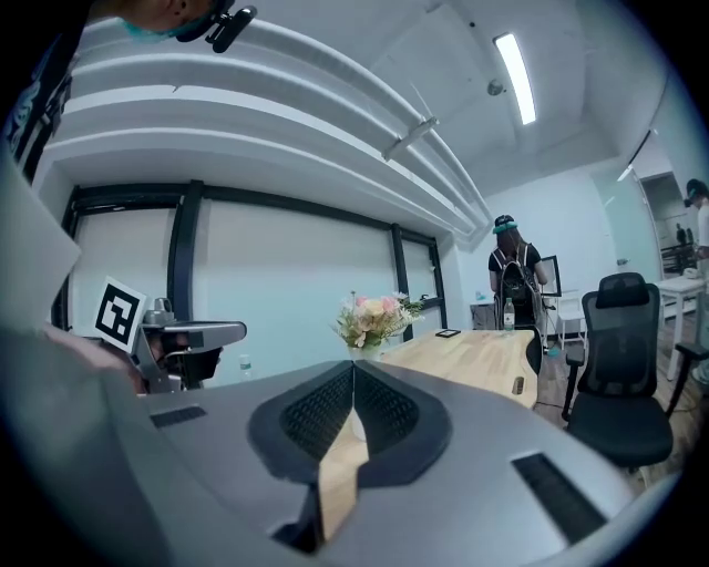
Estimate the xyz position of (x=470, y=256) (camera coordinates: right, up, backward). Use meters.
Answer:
(2.083, 0.404, -2.674)

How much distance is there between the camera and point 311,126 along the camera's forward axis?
2.437 ft

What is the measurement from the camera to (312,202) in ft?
3.787

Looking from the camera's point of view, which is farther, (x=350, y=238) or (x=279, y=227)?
(x=350, y=238)

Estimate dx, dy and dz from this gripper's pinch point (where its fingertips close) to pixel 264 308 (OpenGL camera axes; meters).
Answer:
(-0.544, -0.127, -0.818)

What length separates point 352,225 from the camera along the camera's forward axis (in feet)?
4.750

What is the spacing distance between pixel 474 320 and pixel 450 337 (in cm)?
179.8

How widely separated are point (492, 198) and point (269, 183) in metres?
3.414

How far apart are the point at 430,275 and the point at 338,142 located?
1.913 meters

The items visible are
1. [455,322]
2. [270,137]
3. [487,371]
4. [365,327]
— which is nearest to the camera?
[365,327]

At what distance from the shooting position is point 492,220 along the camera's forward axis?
2.230m

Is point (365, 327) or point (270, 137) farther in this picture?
point (270, 137)

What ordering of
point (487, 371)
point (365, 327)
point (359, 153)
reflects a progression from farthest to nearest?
point (359, 153), point (487, 371), point (365, 327)

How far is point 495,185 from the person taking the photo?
87.86 inches

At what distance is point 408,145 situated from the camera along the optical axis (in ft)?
2.843

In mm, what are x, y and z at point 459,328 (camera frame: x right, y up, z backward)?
(1415, -682, -2020)

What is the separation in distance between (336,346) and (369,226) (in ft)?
3.646

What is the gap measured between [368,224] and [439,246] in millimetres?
1271

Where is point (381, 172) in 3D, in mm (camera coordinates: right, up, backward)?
(208, 855, -1200)

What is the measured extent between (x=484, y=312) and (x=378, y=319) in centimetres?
276.2

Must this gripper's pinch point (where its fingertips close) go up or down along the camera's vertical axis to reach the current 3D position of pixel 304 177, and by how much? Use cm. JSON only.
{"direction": "up", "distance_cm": 64.7}

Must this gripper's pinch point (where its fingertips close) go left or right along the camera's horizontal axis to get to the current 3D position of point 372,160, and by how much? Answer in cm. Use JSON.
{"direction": "right", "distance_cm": 13.1}

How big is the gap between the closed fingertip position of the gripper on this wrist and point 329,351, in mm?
1150

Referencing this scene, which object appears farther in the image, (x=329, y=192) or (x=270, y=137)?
(x=329, y=192)

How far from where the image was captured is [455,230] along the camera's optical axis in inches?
88.69

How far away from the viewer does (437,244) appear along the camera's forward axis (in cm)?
222.3

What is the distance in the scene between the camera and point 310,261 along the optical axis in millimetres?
1160
